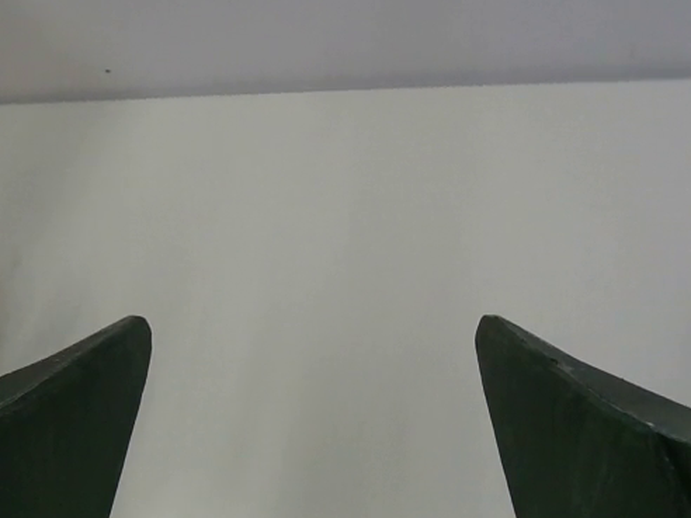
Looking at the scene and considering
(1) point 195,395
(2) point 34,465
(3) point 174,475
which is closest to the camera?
(2) point 34,465

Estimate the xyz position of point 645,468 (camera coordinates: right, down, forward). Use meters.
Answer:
(0.040, 0.028, 0.075)

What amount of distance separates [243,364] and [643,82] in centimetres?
46.6

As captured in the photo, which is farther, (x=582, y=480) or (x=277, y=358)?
(x=277, y=358)

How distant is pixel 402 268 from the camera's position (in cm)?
48.8

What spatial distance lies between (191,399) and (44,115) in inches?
19.15

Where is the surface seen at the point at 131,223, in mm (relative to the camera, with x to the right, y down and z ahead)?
(-231, -38, 582)

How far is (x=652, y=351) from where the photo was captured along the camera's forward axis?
1.351ft

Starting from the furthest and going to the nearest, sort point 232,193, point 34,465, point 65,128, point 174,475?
point 65,128 → point 232,193 → point 174,475 → point 34,465

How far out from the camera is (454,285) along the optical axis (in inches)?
18.52

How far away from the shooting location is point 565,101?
0.548 m

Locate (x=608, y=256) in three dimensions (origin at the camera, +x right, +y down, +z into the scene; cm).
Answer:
(21.5, -0.2, 45.6)

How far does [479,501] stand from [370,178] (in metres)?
0.305

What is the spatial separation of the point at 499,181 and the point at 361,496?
0.982ft

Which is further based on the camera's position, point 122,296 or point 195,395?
point 122,296

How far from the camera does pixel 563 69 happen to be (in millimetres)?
548

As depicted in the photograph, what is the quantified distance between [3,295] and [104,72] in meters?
0.306

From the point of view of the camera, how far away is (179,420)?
0.454 metres

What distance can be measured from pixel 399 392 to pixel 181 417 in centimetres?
18.2

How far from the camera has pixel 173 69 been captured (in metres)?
0.654

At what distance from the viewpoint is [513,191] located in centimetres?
50.7

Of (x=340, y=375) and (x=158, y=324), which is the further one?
(x=158, y=324)

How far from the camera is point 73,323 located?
530 millimetres
